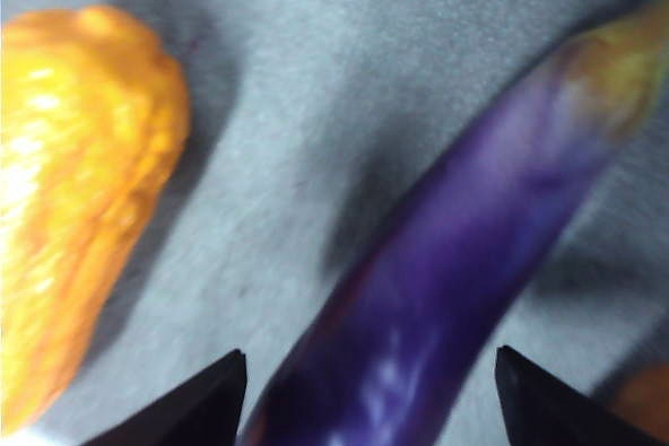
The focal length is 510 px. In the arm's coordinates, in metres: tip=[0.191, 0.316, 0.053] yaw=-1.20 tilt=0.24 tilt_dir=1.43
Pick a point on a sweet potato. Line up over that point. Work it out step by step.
Sweet potato: pixel (667, 407)
Where the gripper would land: (374, 364)
Error right in the picture ≈ 0.068 m
Error up in the picture ≈ -0.006 m
Picture right, in the arm's axes = (cos(yaw), sin(yaw)) = (cos(-1.20), sin(-1.20)) = (0.362, -0.932)
Picture up, in the arm's axes = (-sin(yaw), cos(yaw)) = (0.932, 0.362)
Move = error right * picture right + error up * picture up = 0.068 * (0.362, -0.932) + (-0.006) * (0.932, 0.362) = (0.019, -0.066) m
Target = tip + move = (0.191, 0.316) + (0.019, -0.066) = (0.210, 0.250) m
Distance to move = sqrt(0.019^2 + (-0.066)^2) = 0.069 m
Already lined up (within 0.02 m)? 0.069 >= 0.02, so no
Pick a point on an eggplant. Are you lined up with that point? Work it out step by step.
Eggplant: pixel (452, 300)
Where the gripper would land: (374, 364)
Error right in the picture ≈ 0.017 m
Error up in the picture ≈ 0.017 m
Picture right, in the arm's axes = (cos(yaw), sin(yaw)) = (cos(-1.20), sin(-1.20)) = (0.362, -0.932)
Picture up, in the arm's axes = (-sin(yaw), cos(yaw)) = (0.932, 0.362)
Move = error right * picture right + error up * picture up = 0.017 * (0.362, -0.932) + 0.017 * (0.932, 0.362) = (0.022, -0.010) m
Target = tip + move = (0.191, 0.316) + (0.022, -0.010) = (0.213, 0.306) m
Distance to move = sqrt(0.022^2 + (-0.010)^2) = 0.024 m
Lined up (within 0.02 m)? 0.024 >= 0.02, so no
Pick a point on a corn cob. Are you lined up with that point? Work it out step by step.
Corn cob: pixel (68, 199)
Where the gripper would land: (374, 364)
Error right in the picture ≈ -0.073 m
Error up in the picture ≈ 0.038 m
Picture right, in the arm's axes = (cos(yaw), sin(yaw)) = (cos(-1.20), sin(-1.20)) = (0.362, -0.932)
Picture up, in the arm's axes = (-sin(yaw), cos(yaw)) = (0.932, 0.362)
Move = error right * picture right + error up * picture up = -0.073 * (0.362, -0.932) + 0.038 * (0.932, 0.362) = (0.009, 0.082) m
Target = tip + move = (0.191, 0.316) + (0.009, 0.082) = (0.200, 0.398) m
Distance to move = sqrt(0.009^2 + 0.082^2) = 0.082 m
Lined up (within 0.02 m)? 0.082 >= 0.02, so no
